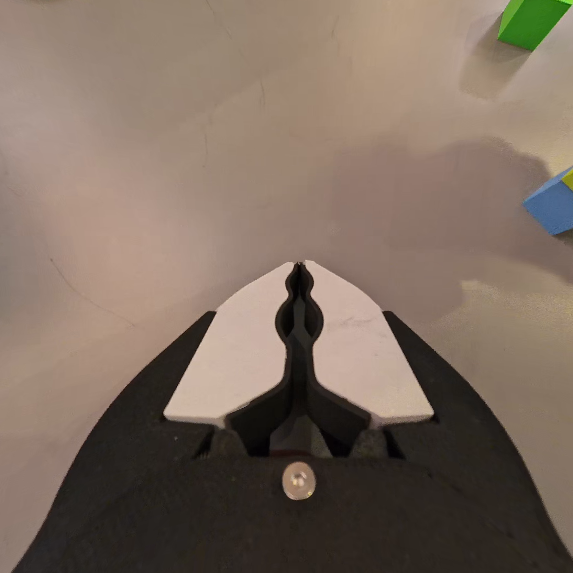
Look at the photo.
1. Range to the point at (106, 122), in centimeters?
Around 16.2 cm
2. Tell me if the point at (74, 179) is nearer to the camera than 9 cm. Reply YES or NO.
NO
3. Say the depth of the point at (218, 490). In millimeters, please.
Around 48 mm
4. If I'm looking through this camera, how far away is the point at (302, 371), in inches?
Around 5.4 in
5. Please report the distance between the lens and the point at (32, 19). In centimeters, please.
Around 17.4 cm
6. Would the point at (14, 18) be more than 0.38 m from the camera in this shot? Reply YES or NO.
NO
